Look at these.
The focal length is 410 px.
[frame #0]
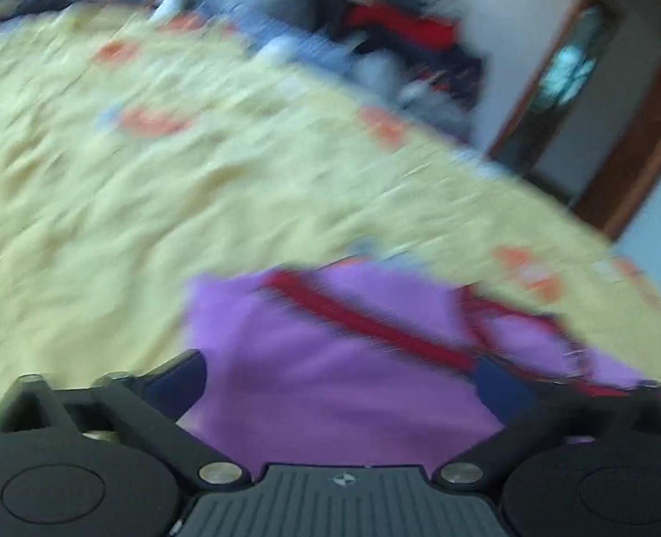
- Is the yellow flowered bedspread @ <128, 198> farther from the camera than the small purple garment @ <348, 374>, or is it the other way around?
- The yellow flowered bedspread
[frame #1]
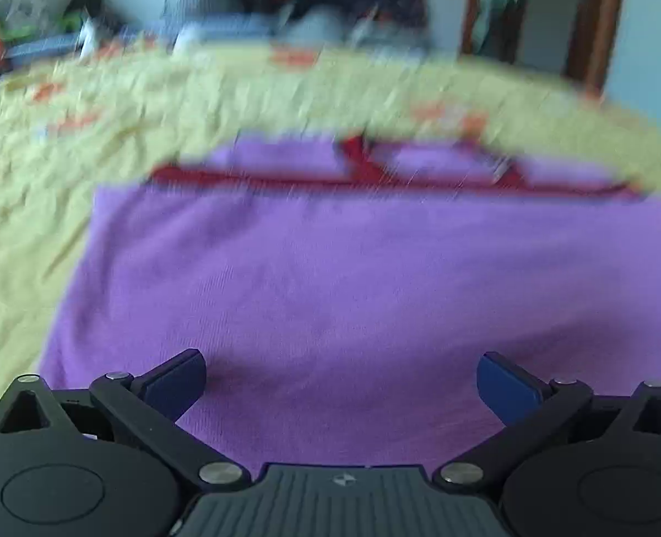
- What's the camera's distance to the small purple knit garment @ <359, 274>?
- About 20.5cm
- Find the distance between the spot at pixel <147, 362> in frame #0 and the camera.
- About 17.9cm
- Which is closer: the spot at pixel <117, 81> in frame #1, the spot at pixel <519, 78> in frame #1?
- The spot at pixel <117, 81> in frame #1
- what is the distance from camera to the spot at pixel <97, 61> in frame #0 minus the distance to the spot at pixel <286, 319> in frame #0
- About 14.8cm
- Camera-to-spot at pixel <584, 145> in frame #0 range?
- About 335.6cm
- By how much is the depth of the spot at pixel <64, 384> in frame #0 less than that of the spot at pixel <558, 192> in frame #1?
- 14.2cm
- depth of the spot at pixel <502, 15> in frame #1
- About 327.3cm
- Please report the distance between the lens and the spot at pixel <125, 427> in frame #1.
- About 7.2cm
